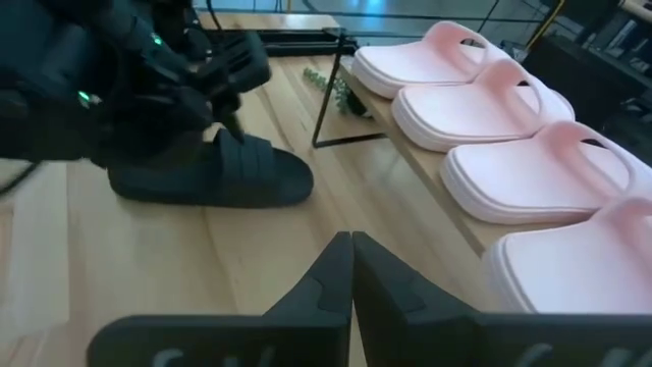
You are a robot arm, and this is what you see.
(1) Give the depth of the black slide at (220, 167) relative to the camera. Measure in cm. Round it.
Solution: That's 38 centimetres.
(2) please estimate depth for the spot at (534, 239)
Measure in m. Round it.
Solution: That's 0.24 metres.
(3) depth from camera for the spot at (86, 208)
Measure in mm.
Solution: I'd estimate 370 millimetres.
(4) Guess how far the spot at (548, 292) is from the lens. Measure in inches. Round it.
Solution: Looks like 8 inches.
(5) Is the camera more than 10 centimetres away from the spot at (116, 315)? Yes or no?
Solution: Yes.
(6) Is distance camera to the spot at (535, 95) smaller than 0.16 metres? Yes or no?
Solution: No.
